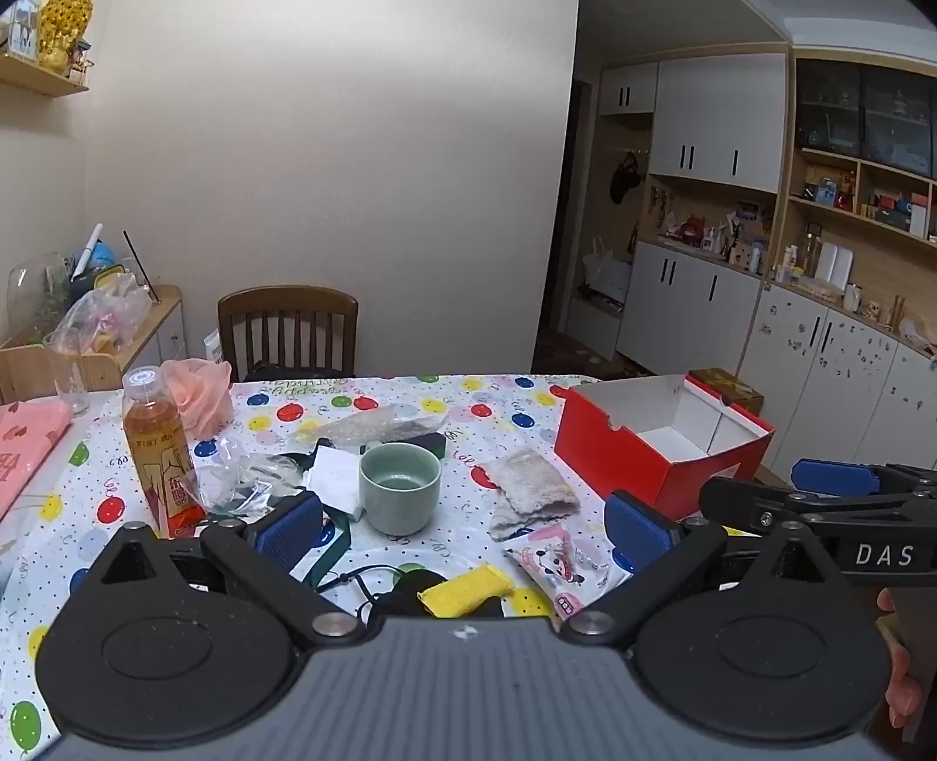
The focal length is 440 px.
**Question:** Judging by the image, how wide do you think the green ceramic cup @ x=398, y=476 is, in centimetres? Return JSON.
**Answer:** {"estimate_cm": 8.4}

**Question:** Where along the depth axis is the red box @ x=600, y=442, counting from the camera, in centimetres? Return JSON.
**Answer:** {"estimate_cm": 56.6}

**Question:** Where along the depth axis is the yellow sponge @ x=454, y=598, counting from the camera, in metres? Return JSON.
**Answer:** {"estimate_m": 0.374}

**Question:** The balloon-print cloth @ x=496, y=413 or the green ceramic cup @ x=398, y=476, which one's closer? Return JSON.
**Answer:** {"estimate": "green ceramic cup"}

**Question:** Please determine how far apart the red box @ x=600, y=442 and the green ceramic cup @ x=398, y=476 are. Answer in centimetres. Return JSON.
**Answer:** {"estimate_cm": 26.8}

